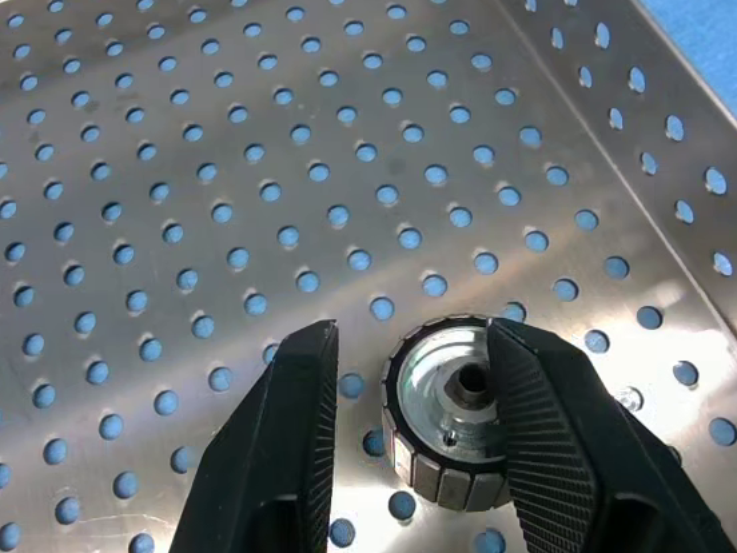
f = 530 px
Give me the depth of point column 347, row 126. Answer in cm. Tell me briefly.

Point column 347, row 126 sits 17.1 centimeters from the camera.

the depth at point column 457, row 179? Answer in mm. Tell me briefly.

Point column 457, row 179 lies at roughly 163 millimeters from the camera.

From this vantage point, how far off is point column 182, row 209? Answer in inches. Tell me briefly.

Point column 182, row 209 appears at a camera distance of 6.4 inches.

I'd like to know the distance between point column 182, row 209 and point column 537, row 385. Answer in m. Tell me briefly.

A string stretched from point column 182, row 209 to point column 537, row 385 would measure 0.125 meters.

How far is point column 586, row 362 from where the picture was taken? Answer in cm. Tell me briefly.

Point column 586, row 362 appears at a camera distance of 7.9 centimeters.

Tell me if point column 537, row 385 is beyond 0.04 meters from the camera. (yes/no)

Yes.

